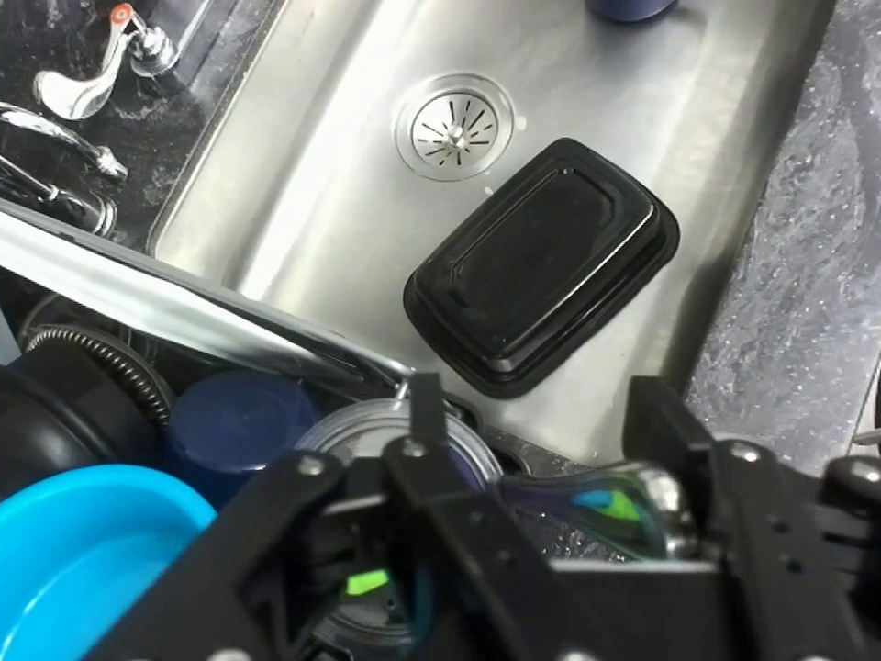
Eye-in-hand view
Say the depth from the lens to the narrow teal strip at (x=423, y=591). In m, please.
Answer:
0.11 metres
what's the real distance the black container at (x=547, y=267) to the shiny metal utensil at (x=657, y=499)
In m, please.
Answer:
0.44 metres
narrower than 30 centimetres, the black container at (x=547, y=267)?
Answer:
yes
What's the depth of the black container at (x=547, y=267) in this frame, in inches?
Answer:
22 inches
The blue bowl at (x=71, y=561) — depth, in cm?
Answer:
25 centimetres
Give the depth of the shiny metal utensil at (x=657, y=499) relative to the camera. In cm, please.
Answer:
14 centimetres
